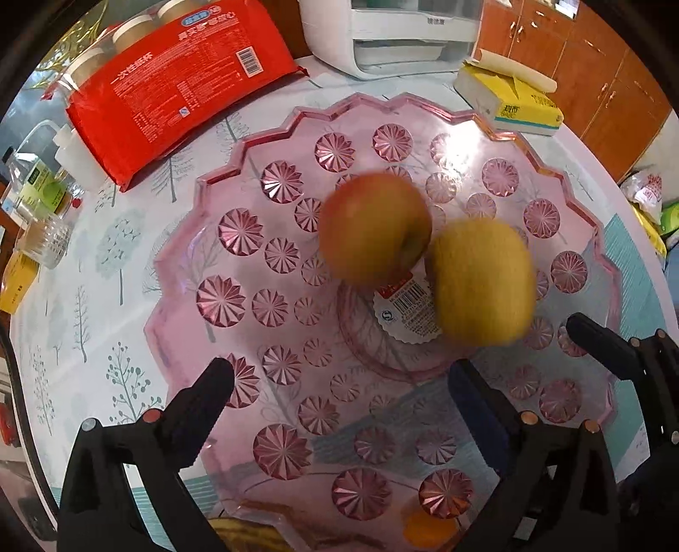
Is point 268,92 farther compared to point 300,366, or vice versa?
point 268,92

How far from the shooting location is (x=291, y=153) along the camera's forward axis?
15.6 centimetres

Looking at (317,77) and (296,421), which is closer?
(296,421)

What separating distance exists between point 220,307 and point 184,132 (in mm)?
245

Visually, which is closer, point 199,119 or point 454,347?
point 454,347

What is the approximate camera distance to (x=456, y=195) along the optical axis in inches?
6.81

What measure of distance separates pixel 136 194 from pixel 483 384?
36.7 cm

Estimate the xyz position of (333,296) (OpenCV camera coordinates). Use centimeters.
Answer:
(-0.3, 0.5, 17.1)

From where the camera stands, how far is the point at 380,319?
164 millimetres

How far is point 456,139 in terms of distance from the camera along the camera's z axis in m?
0.157

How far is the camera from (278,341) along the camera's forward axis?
0.143 meters

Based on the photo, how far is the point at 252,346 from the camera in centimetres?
13.3

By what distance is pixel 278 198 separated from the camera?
159 millimetres

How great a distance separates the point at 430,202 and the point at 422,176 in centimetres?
2.1

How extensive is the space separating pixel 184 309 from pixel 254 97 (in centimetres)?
32.1

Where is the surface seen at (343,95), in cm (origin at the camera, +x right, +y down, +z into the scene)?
(0.8, -24.0, 26.2)

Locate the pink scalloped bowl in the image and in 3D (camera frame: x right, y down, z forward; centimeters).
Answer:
(237, 263), at (-5.8, -1.4, 14.3)

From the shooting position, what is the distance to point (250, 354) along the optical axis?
130 mm

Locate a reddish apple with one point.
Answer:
(373, 225)
